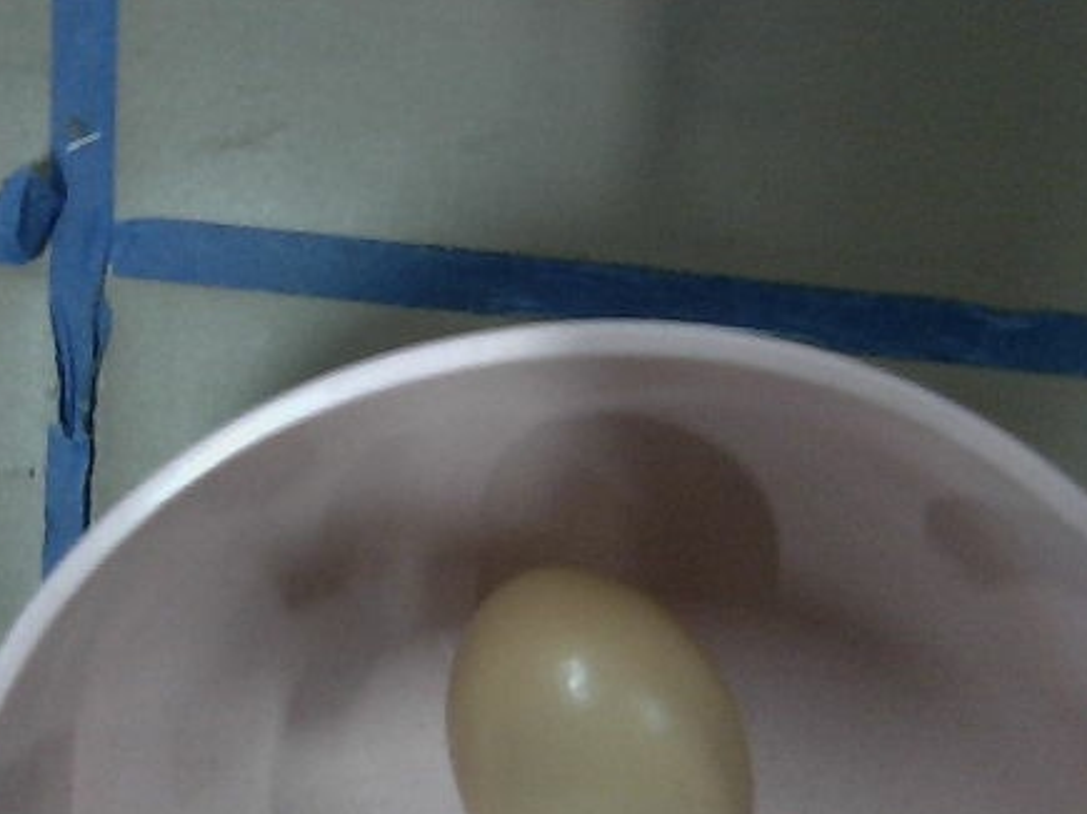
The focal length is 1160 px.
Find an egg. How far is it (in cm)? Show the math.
Position in the image: (593, 720)
Opposite edges: (451, 759), (748, 759)
Apparent span = 748 - 451 = 297 px
Real span ≈ 4.2 cm
Depth = focal length × real span / apparent span = 1160 × 4.2 / 297 = 16.4 cm
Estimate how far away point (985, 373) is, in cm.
18.2
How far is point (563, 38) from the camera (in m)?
0.172
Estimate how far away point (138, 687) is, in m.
0.162
